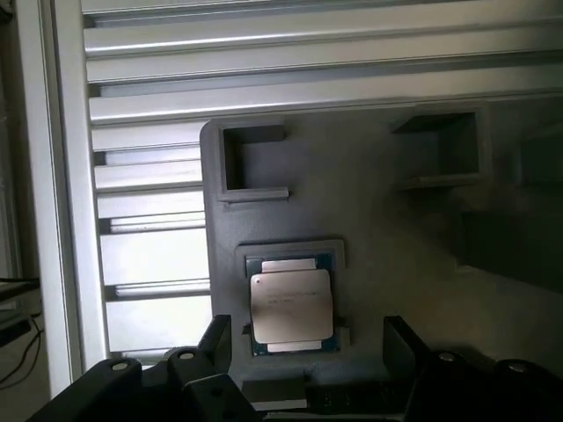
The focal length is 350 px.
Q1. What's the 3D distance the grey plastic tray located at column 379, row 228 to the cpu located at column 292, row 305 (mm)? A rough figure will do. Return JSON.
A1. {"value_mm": 64}

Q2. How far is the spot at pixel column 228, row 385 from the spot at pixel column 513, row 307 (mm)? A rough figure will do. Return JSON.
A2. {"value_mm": 183}

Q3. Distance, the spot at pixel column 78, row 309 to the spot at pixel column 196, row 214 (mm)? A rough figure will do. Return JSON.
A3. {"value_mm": 92}

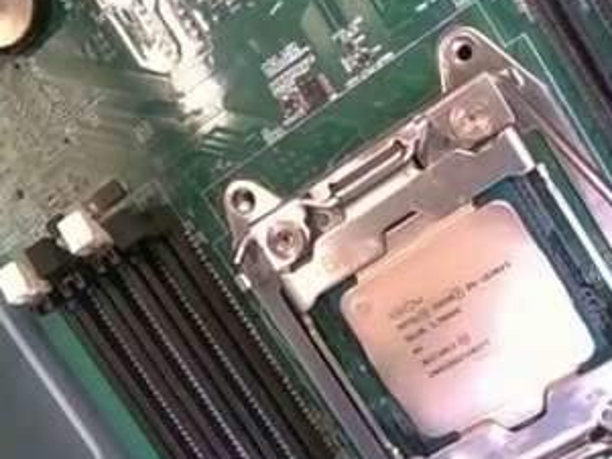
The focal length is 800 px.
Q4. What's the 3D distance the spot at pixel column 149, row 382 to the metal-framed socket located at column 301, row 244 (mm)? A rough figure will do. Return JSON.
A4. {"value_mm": 55}

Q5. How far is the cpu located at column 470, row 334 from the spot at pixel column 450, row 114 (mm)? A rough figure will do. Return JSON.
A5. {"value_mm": 45}

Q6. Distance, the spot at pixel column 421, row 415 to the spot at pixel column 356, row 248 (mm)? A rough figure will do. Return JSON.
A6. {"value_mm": 39}

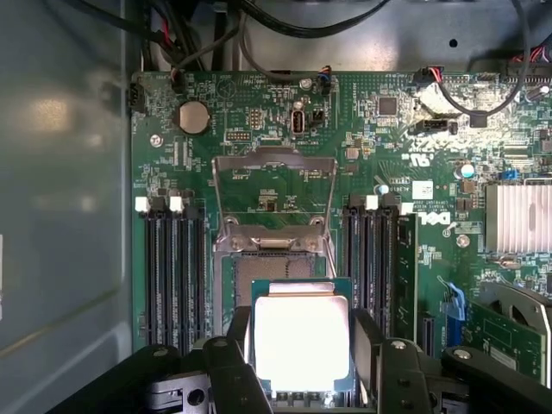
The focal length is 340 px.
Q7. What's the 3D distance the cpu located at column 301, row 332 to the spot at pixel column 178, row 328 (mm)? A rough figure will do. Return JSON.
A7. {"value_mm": 111}

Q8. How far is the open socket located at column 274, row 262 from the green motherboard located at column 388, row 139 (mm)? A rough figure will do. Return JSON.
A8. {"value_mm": 106}

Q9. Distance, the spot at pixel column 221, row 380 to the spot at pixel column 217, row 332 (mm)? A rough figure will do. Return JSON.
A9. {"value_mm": 139}

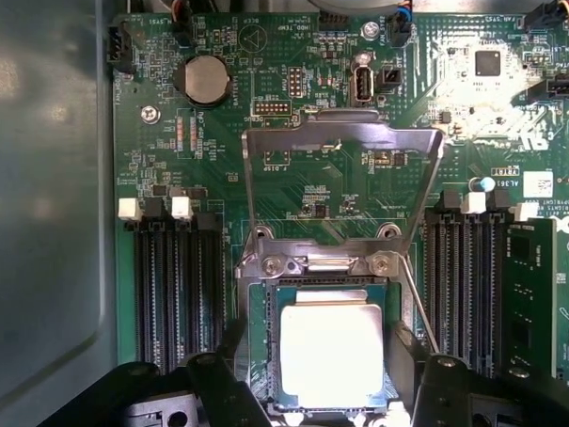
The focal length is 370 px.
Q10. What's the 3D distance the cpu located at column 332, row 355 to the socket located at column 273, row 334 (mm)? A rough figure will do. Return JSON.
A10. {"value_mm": 26}

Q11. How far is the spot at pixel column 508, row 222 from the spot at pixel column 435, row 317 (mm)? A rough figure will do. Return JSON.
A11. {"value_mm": 50}

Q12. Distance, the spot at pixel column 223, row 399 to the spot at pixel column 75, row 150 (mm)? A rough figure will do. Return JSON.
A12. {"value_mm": 105}

